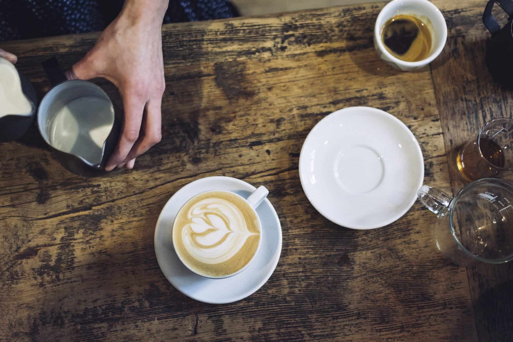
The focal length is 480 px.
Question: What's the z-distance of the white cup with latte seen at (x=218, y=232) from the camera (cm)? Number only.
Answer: 51.5

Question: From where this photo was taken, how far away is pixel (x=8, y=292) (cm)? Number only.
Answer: 55.6

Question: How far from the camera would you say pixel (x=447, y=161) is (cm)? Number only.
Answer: 59.4

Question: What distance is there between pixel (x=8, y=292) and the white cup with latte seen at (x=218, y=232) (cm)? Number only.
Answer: 26.0

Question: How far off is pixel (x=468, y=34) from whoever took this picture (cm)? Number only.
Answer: 60.5

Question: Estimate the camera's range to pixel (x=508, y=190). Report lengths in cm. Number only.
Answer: 55.5

